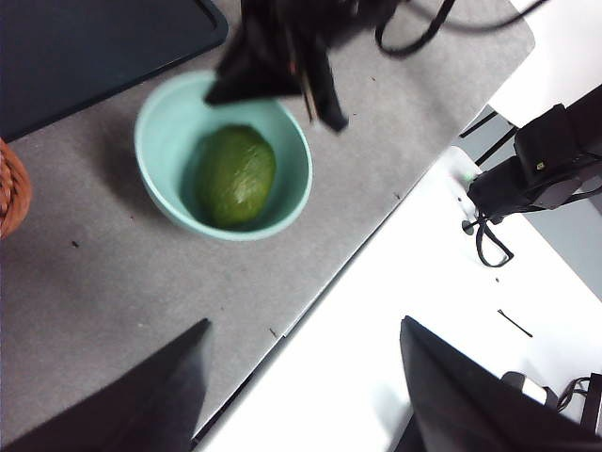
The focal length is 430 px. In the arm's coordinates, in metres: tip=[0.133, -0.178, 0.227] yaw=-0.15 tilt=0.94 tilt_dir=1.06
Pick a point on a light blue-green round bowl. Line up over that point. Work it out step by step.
Light blue-green round bowl: pixel (170, 113)
Going straight down, the gripper lands at: (174, 406)
Error right in the picture ≈ -0.043 m
Error up in the picture ≈ 0.188 m
Picture right, in the arm's axes = (cos(yaw), sin(yaw)) = (cos(-0.15), sin(-0.15)) = (0.989, -0.149)
Picture up, in the arm's axes = (-sin(yaw), cos(yaw)) = (0.149, 0.989)
Move = error right * picture right + error up * picture up = -0.043 * (0.989, -0.149) + 0.188 * (0.149, 0.989) = (-0.015, 0.192) m
New position = tip + move = (0.133, -0.178) + (-0.015, 0.192) = (0.118, 0.014) m
Length of the move = sqrt((-0.015)^2 + 0.192^2) = 0.193 m
Already lined up (within 0.02 m)? 0.193 >= 0.02, so no
